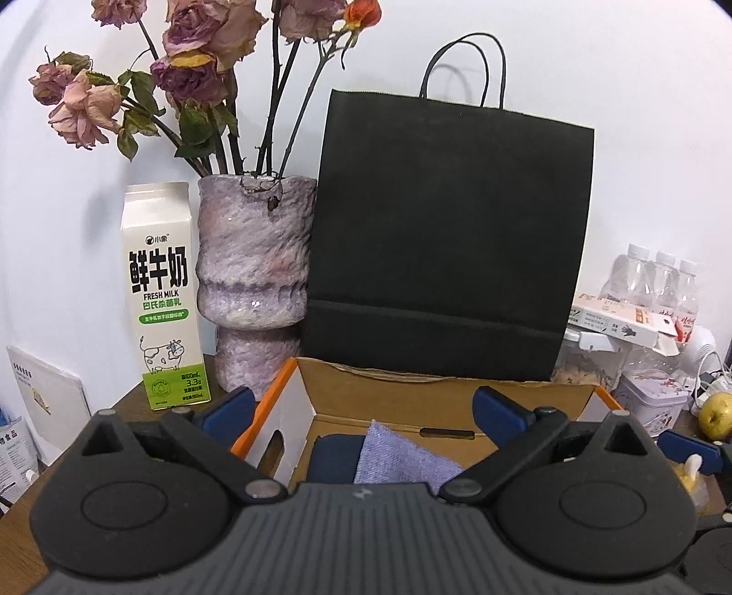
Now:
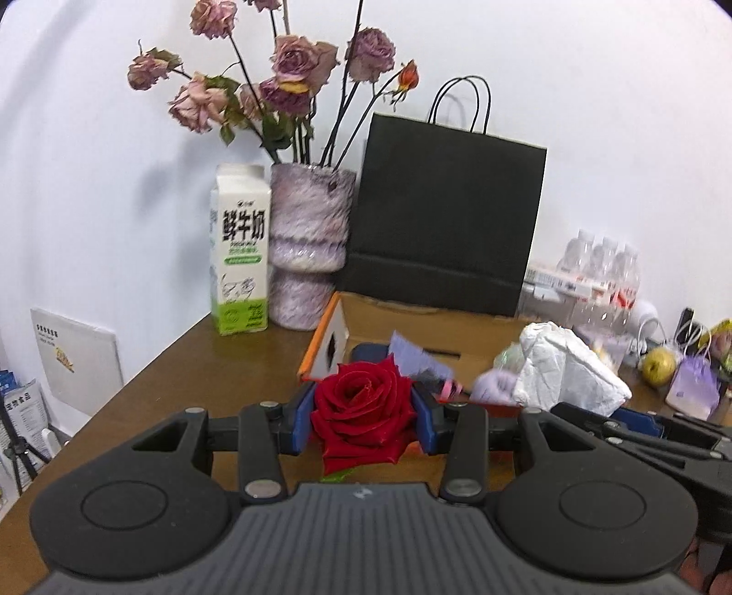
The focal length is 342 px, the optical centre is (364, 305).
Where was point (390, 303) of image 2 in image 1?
[370, 370]
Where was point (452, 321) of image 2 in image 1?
[463, 392]
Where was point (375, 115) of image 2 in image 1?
[336, 92]
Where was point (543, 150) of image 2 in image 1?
[589, 130]
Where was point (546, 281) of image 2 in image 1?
[595, 324]
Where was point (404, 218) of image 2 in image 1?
[386, 243]
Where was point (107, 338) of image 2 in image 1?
[73, 382]
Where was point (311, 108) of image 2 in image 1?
[229, 90]
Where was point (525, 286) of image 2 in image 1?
[567, 335]
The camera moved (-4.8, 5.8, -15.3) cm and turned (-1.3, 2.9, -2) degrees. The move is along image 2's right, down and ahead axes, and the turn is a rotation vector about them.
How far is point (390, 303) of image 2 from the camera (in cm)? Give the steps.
In image 1: (370, 370)
Lens distortion: small
Corrected for the turn = (370, 370) rotated by (1.3, -2.9, 2) degrees = (351, 362)
Shift in y = 362 - 303 = 59 px
Pixels from centre = 362 - 305 = 57 px
Depth = (focal length · move down - pixels from centre · move ahead) / shift = (342 · 5.8 - 57 · (-15.3)) / 59 = (1983.6 - (-872.1)) / 59 = 2855.7 / 59 = 48.4 cm
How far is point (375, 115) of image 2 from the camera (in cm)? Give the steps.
In image 1: (336, 92)
Lens distortion: too large to triangulate
Depth ≈ 41.4 cm
